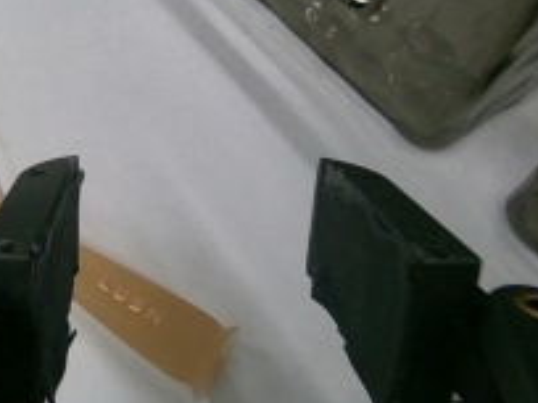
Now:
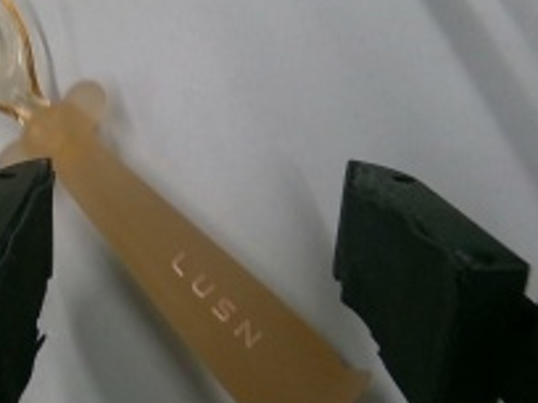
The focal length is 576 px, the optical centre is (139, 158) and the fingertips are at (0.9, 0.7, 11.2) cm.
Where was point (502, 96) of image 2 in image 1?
[301, 140]
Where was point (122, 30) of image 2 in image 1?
[42, 143]
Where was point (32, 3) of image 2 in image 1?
out of view
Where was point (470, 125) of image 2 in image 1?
[285, 162]
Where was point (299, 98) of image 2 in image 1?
[171, 167]
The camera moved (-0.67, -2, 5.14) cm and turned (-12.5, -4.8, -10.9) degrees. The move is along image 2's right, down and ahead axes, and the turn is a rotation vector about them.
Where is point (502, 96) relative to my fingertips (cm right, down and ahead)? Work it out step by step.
Match in image 1: (301, 140)
Lens distortion: small
With the camera's turn undone = (301, 140) rotated by (12.5, 4.8, 10.9) degrees = (372, 48)
Disparity in x = 372 - 502 = -130 px
Pixels from centre = 372 - 139 = 233 px
Depth = (focal length · move right - pixels from centre · move ahead) / disparity = (576 · (-0.67) - 233 · 5.14) / (-130) = (-385.92 - 1197.62) / (-130) = -1583.54 / (-130) = 12.2 cm
Right of the camera = (x - centre x) · depth / focal length = (502 - 139) · 12.2 / 576 = 7.7 cm
Down from the camera = (y - centre y) · depth / focal length = (96 - 158) · 12.2 / 576 = -1.3 cm
Offset = (right, down, depth) - fingertips = (7.7, -1.3, 12.2) - (0.9, 0.7, 11.2) = (6.8, -2.0, 1.0) cm
Between the fingers? no
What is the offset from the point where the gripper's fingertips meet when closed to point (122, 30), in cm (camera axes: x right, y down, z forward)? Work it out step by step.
Match in image 1: (42, 143)
Lens distortion: small
With the camera's turn undone = (42, 143) rotated by (12.5, 4.8, 10.9) degrees = (105, 2)
Disparity in y = 2 - 30 = -28 px
Pixels from centre = 2 - 158 = -156 px
Depth = (focal length · move down - pixels from centre · move ahead) / disparity = (576 · (-2) - (-156) · 5.14) / (-28) = (-1152 - (-801.84)) / (-28) = -350.16 / (-28) = 12.5 cm
Right of the camera = (x - centre x) · depth / focal length = (122 - 139) · 12.5 / 576 = -0.4 cm
Down from the camera = (y - centre y) · depth / focal length = (30 - 158) · 12.5 / 576 = -2.8 cm
Offset = (right, down, depth) - fingertips = (-0.4, -2.8, 12.5) - (0.9, 0.7, 11.2) = (-1.3, -3.5, 1.3) cm
Between the fingers? no
